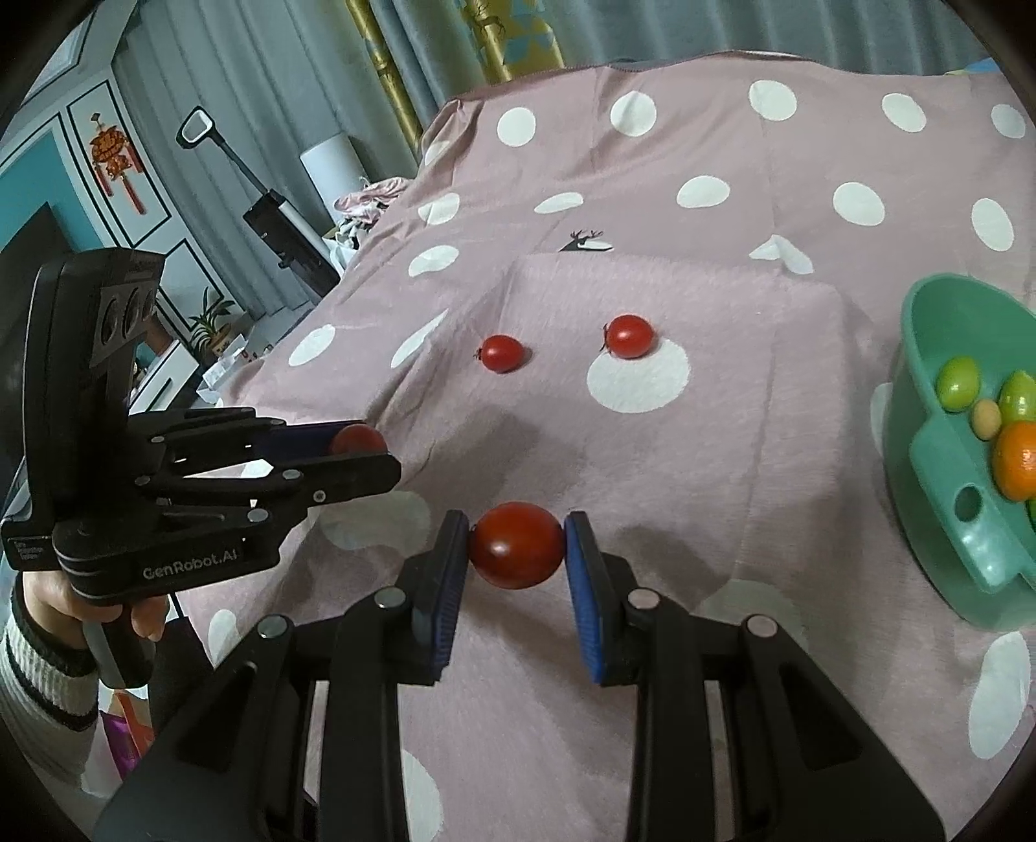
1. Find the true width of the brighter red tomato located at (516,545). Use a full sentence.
The real width of the brighter red tomato located at (516,545) is roughly 2.7 cm.
